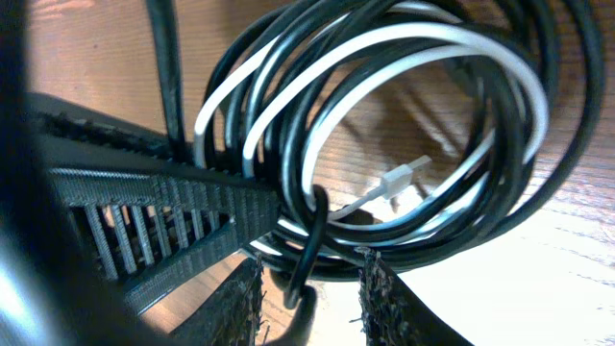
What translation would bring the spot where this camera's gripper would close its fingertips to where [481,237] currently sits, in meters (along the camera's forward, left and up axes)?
(0.021, -0.066, 0.010)

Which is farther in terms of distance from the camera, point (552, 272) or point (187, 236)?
point (552, 272)

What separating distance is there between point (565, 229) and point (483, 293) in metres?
0.048

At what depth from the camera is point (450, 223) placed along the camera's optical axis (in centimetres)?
11.7

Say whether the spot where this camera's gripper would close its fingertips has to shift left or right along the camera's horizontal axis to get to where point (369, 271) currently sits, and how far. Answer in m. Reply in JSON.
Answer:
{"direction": "right", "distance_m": 0.018}

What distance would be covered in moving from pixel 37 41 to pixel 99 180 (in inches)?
18.40

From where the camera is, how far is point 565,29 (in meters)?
0.113

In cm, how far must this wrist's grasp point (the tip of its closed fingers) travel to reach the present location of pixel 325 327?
14.5

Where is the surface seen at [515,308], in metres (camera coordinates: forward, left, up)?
(0.144, -0.099, -0.064)

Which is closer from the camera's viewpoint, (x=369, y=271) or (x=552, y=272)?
(x=369, y=271)

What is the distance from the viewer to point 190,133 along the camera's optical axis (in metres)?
0.253

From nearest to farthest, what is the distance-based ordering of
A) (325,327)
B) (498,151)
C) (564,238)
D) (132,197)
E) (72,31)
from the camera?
(132,197) → (498,151) → (564,238) → (325,327) → (72,31)

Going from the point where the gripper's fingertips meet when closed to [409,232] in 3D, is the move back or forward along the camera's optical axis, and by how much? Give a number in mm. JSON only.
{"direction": "forward", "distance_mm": 23}

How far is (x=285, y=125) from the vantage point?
0.293 ft

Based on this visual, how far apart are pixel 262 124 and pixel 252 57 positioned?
0.018m

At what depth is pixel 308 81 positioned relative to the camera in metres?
0.079

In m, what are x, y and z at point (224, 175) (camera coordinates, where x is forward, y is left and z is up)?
(0.088, 0.023, -0.001)

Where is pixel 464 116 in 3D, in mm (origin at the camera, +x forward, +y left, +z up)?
(138, -71, 24)

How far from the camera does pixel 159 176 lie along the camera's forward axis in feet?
0.244

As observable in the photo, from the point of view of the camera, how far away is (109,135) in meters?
0.089

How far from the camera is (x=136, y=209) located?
0.250ft

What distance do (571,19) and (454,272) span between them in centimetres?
11.7

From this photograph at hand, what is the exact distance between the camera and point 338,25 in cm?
8.0

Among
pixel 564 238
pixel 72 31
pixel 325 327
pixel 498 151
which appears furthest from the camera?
pixel 72 31

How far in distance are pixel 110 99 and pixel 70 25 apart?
0.099 m

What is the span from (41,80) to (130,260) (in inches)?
18.78

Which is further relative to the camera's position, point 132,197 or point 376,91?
point 376,91
